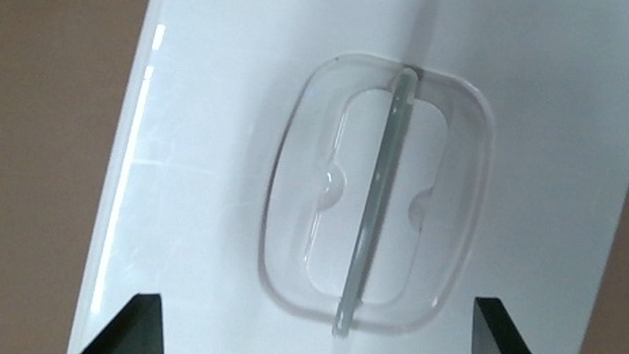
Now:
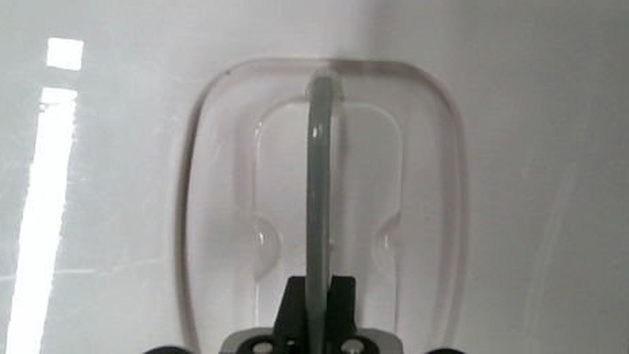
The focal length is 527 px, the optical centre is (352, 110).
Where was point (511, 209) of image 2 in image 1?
[546, 258]
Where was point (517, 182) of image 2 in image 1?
[553, 233]
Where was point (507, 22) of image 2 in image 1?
[557, 88]
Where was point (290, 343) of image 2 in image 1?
on the gripper
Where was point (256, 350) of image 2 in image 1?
on the gripper
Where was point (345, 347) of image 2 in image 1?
on the gripper
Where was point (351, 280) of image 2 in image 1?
on the gripper
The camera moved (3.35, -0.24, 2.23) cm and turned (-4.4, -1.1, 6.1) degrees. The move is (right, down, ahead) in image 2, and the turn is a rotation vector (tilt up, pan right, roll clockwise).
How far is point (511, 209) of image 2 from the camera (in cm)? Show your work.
Same point in image 1: (546, 258)
Lens distortion: small
With the camera's turn undone = (546, 258) rotated by (4.4, 1.1, -6.1) degrees = (567, 195)
Parallax in x = 567 - 511 = 56 px
Pixels from centre = 567 - 352 = 215 px
Depth = (focal length · move right - pixels from centre · move ahead) / parallax = (527 · 3.35 - 215 · 2.23) / 56 = (1765.45 - 479.45) / 56 = 1286 / 56 = 23.0 cm
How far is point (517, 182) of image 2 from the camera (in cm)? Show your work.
Same point in image 1: (553, 233)
Lens distortion: small
With the camera's turn undone = (553, 233) rotated by (4.4, 1.1, -6.1) degrees = (572, 170)
Parallax in x = 572 - 517 = 55 px
Pixels from centre = 572 - 352 = 220 px
Depth = (focal length · move right - pixels from centre · move ahead) / parallax = (527 · 3.35 - 220 · 2.23) / 55 = (1765.45 - 490.6) / 55 = 1274.85 / 55 = 23.2 cm
